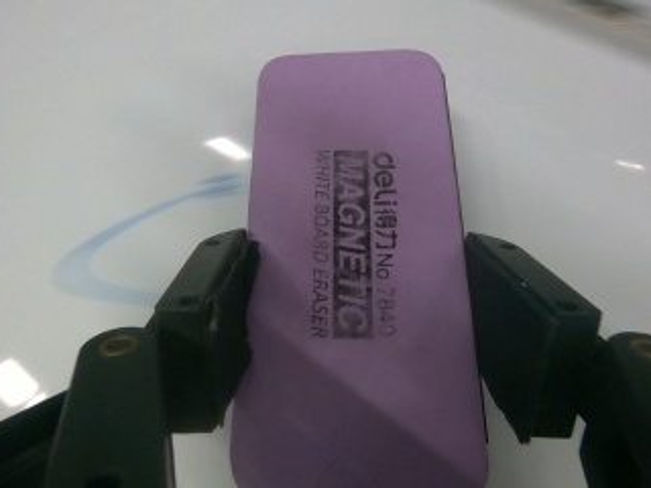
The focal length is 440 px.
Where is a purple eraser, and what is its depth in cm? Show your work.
Location: (357, 407)
Opposite edges: (259, 269), (464, 269)
Size in the image = 464 - 259 = 205 px
Physical size ~ 4.0 cm
Distance from the camera = focal length * physical size / size in the image = 440 * 4.0 / 205 = 8.6 cm
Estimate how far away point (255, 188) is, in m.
0.094
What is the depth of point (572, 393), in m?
0.069
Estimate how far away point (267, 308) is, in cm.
8.6
